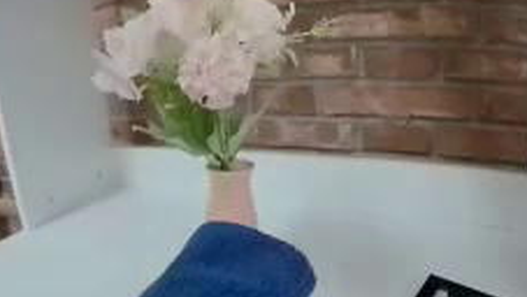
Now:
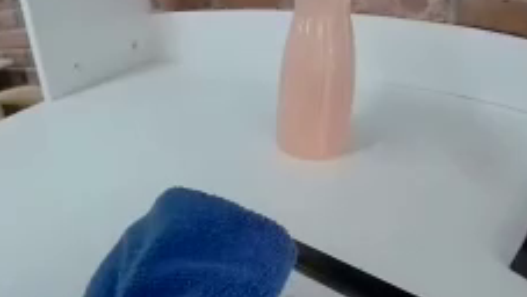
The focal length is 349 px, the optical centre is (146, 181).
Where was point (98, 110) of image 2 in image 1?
[69, 243]
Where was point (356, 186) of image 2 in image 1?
out of view
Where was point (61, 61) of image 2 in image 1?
[36, 194]
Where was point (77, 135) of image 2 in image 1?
[53, 270]
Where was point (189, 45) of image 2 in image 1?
[143, 175]
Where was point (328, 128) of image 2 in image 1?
hidden
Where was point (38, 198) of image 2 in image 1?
out of view
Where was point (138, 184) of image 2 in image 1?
out of view
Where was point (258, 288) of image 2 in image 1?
on the gripper
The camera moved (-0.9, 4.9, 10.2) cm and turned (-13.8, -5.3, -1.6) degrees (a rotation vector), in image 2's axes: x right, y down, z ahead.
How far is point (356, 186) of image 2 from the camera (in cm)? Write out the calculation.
Same point in image 1: out of view, so can't triangulate
Estimated depth ≈ 21.3 cm
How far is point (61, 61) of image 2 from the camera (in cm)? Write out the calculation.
Same point in image 1: (36, 194)
Lens distortion: too large to triangulate
Estimated depth ≈ 45.4 cm
